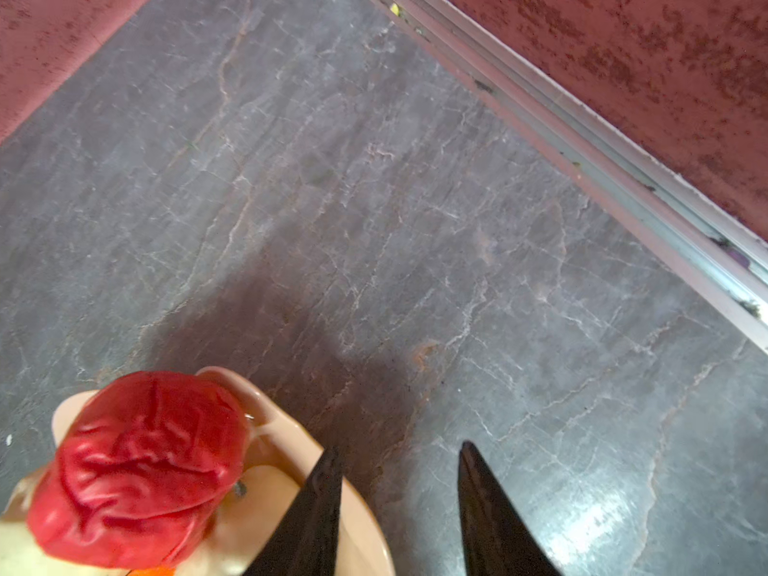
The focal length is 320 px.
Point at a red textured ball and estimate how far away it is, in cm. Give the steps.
Location: (146, 466)
Opposite edges: (69, 430), (210, 516)
Apparent size = √((210 − 69)² + (516 − 430)²) = 165 px
Real size ≈ 5.7 cm
Depth = focal length × real size ÷ apparent size = 320 × 5.7 ÷ 165 = 11.1 cm
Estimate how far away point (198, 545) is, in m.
0.136
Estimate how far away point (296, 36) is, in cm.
28.3
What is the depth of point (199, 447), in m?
0.125
